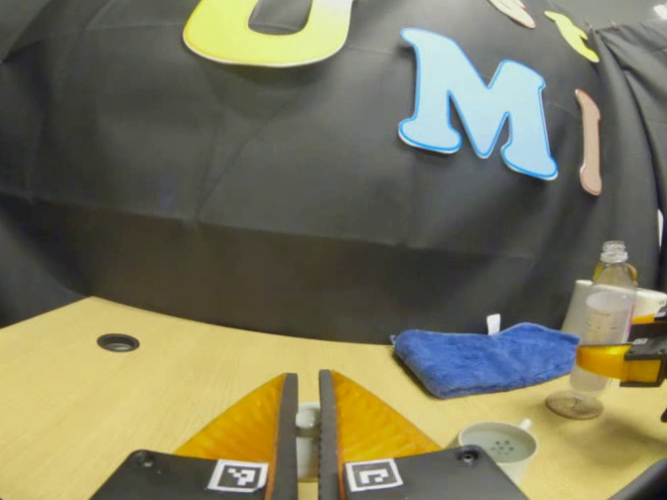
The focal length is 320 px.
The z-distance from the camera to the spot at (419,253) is 51.7 centimetres.
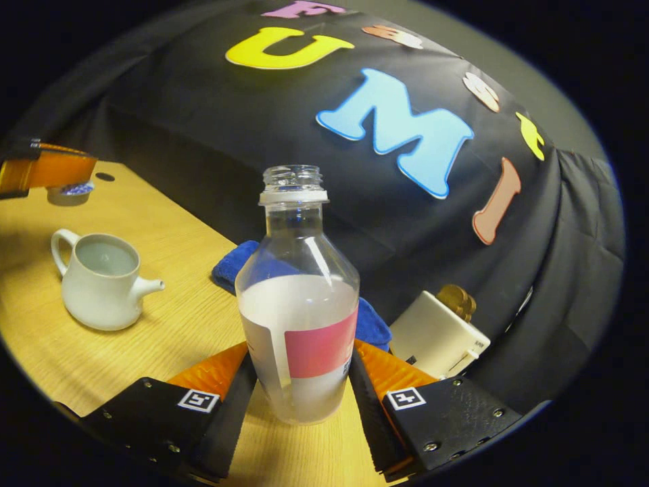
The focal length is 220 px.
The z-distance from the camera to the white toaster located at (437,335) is 30.7 centimetres.
